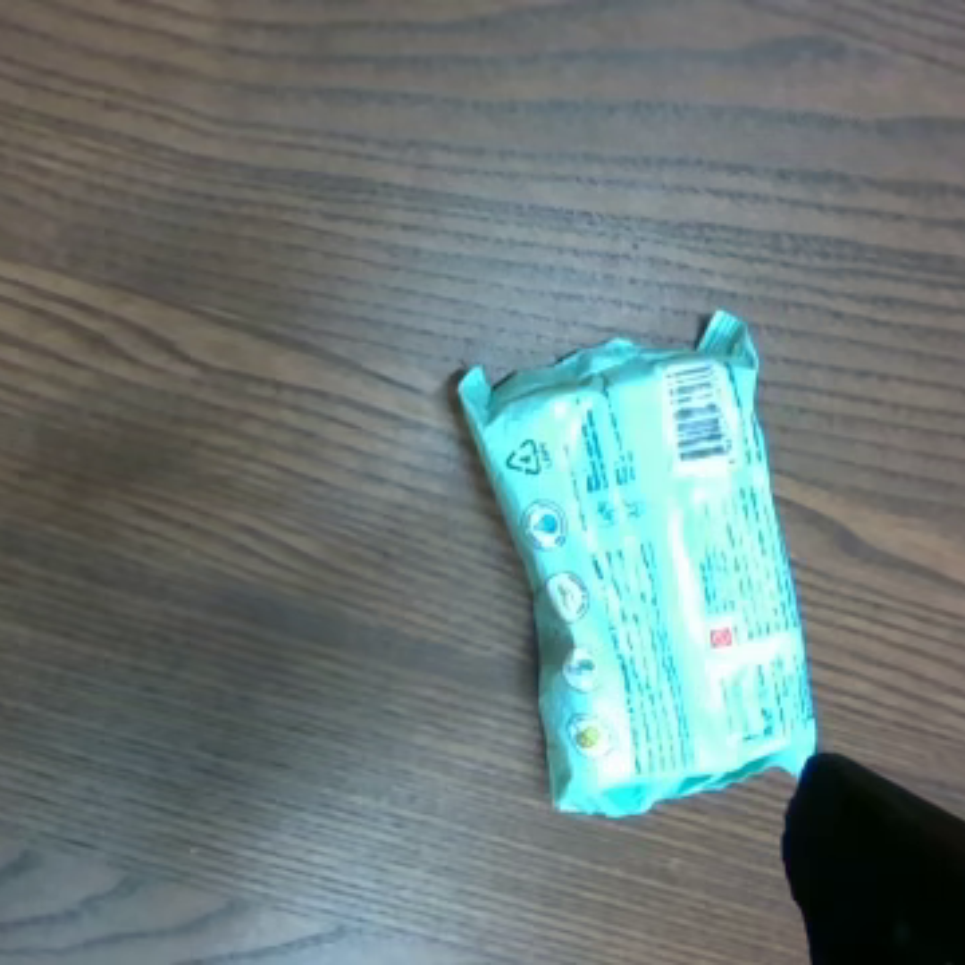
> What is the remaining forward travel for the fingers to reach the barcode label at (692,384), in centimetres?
Close to 14.2 cm.
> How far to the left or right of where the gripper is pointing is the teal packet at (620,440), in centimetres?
6.6 cm right.
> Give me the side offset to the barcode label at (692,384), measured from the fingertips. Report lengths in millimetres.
Probably 85 mm right.
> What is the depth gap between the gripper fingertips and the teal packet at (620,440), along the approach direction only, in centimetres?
It's 13.5 cm.
